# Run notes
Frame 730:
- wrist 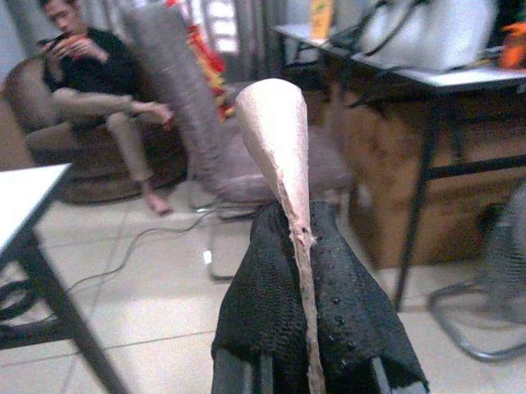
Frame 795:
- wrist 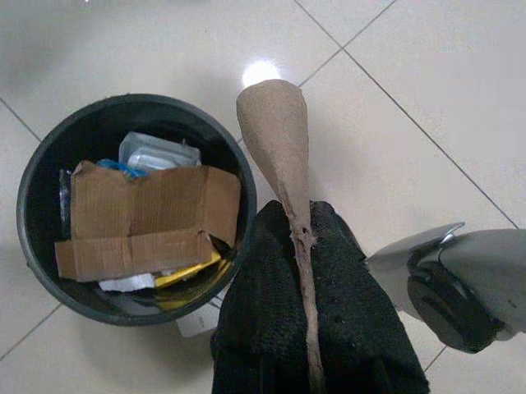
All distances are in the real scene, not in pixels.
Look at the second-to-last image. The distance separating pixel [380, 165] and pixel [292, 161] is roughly 101.9 centimeters.
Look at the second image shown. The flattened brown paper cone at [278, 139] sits 8.4 centimeters from the camera.
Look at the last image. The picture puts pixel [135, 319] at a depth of 35.2 centimeters.
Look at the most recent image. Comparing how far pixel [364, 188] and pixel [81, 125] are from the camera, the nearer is pixel [81, 125].
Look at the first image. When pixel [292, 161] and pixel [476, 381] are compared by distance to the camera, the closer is pixel [292, 161].
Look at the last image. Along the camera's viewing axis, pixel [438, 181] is 63.9 centimeters out.
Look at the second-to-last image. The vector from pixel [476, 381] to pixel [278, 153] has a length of 102.9 centimeters.
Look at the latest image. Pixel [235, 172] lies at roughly 41.0 centimeters from the camera.
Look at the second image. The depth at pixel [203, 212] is 40.9 centimeters.
